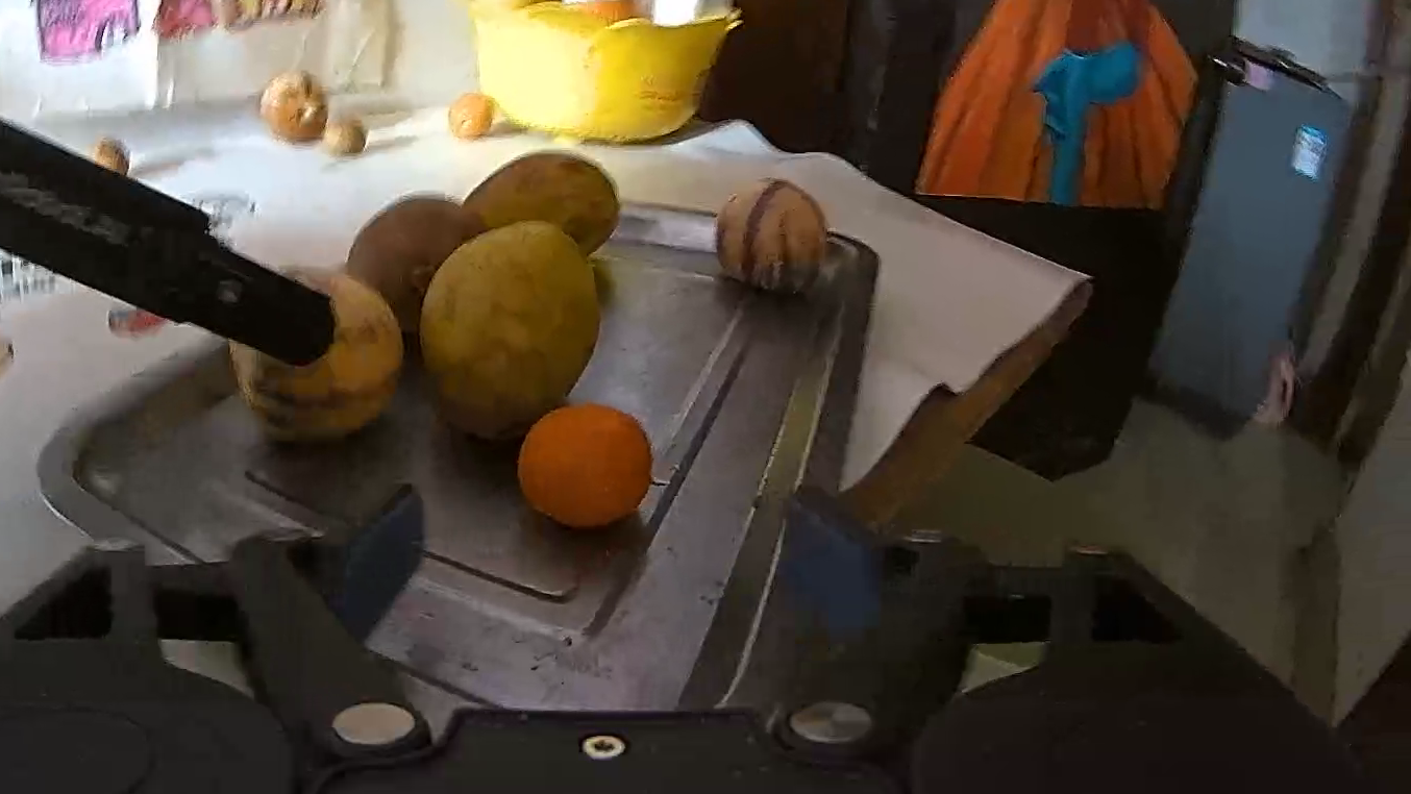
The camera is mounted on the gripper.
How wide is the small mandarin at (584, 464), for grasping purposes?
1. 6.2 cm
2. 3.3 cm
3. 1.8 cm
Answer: 2
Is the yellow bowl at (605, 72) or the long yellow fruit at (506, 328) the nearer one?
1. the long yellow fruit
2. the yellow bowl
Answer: 1
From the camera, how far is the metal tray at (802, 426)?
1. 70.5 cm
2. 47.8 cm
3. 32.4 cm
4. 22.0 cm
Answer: 4
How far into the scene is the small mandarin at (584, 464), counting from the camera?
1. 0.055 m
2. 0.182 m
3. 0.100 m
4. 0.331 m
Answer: 2
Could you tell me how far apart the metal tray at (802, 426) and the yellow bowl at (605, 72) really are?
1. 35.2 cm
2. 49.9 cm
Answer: 1
